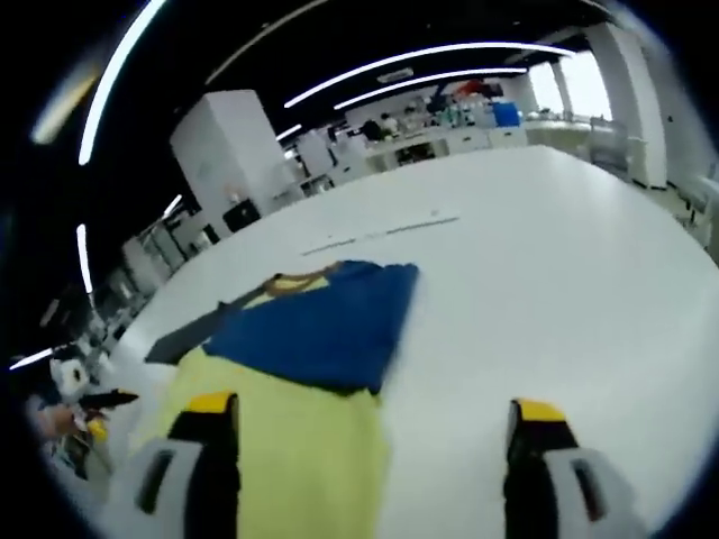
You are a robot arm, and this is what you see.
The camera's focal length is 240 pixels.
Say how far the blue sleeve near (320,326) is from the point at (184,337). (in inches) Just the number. 14.3
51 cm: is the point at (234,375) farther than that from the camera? No
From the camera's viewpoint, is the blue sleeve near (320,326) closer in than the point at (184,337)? Yes
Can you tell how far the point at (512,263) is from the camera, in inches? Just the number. 8.5
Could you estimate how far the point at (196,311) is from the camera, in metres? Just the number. 0.460
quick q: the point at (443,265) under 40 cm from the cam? Yes
